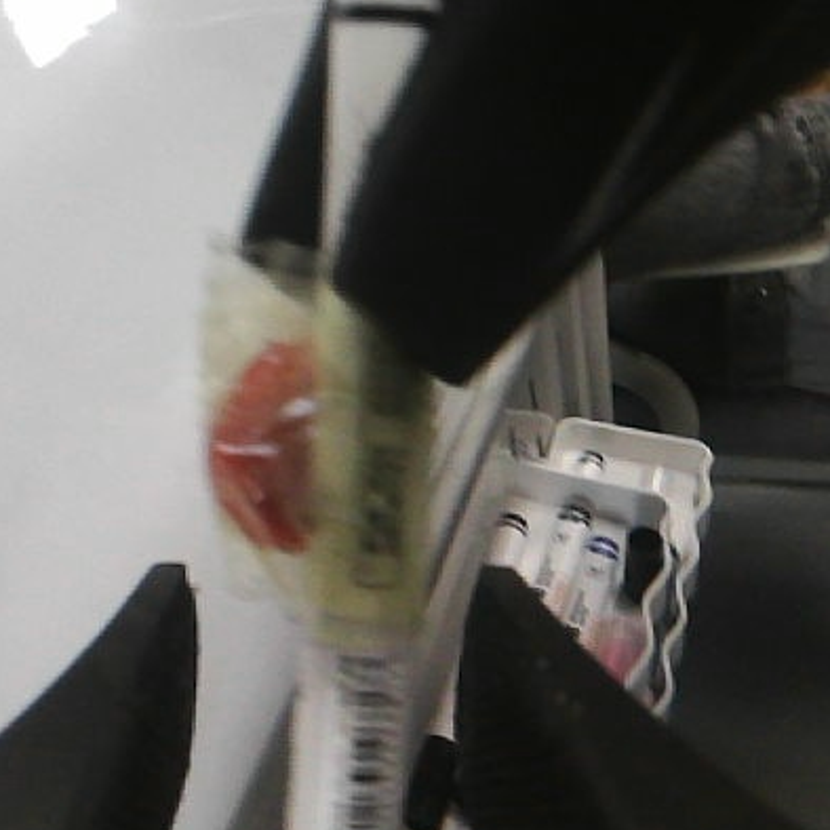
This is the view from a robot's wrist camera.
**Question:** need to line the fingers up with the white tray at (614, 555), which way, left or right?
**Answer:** Right

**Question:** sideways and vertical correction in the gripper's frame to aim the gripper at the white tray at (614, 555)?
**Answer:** Right 12.6 cm; down 16.9 cm

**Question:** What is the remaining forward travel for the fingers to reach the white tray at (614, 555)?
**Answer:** 28.7 cm

